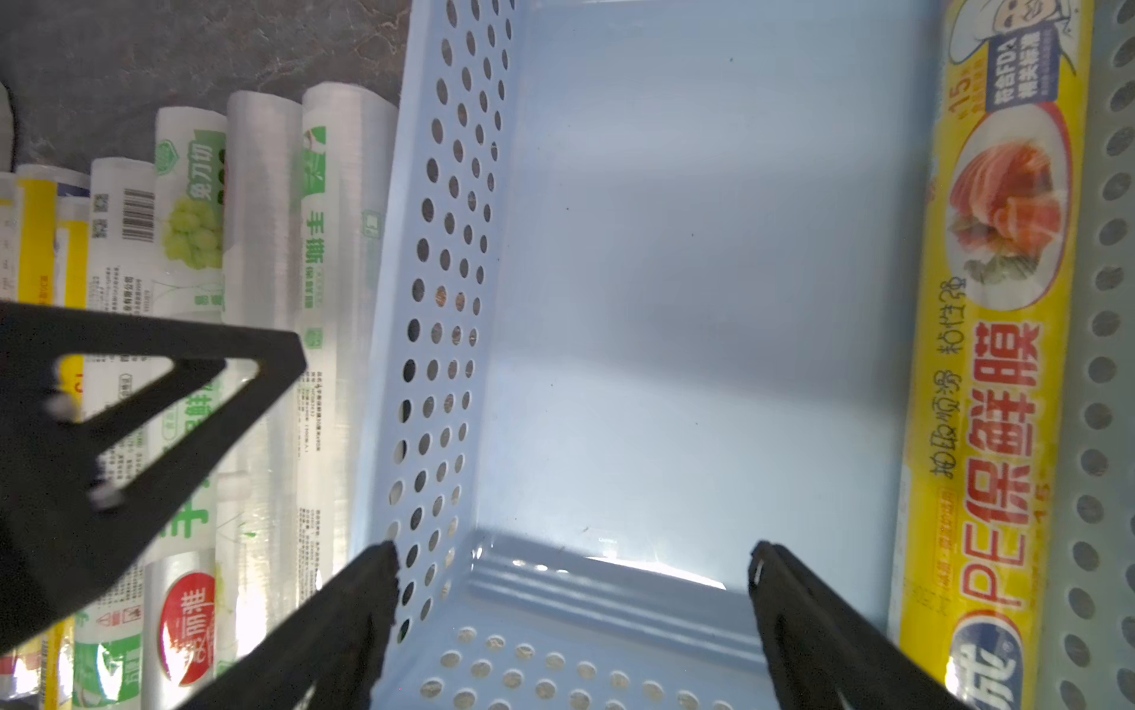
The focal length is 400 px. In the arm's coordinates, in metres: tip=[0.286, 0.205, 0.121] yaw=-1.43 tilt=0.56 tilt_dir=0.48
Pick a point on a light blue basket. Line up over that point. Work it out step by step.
Light blue basket: at (640, 397)
Where the gripper would land: (614, 470)
Error right in the picture: about 0.013 m
Error up in the picture: about 0.035 m
Picture right, in the arm's axes = (cos(yaw), sin(yaw)) = (cos(-1.43), sin(-1.43)) = (0.140, -0.990)
Picture up, in the arm's axes = (-sin(yaw), cos(yaw)) = (0.990, 0.140)
Move = error right * picture right + error up * picture up = 0.013 * (0.140, -0.990) + 0.035 * (0.990, 0.140) = (0.036, -0.008) m
Target = tip + move = (0.286, 0.205) + (0.036, -0.008) = (0.322, 0.197) m
Distance to move = sqrt(0.036^2 + (-0.008)^2) = 0.037 m
Lined up before the move (within 0.02 m)? 0.037 >= 0.02, so no
